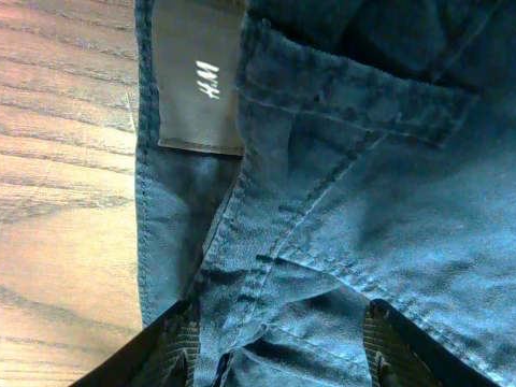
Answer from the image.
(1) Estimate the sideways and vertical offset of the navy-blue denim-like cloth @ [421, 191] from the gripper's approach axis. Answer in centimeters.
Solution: Right 3.8 centimeters, then up 3.2 centimeters.
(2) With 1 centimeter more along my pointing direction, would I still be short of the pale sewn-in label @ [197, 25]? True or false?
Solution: True.
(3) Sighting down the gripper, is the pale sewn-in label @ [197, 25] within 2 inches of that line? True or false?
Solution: False.
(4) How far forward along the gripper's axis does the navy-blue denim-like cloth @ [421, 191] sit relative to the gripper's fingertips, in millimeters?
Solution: 13 millimeters.
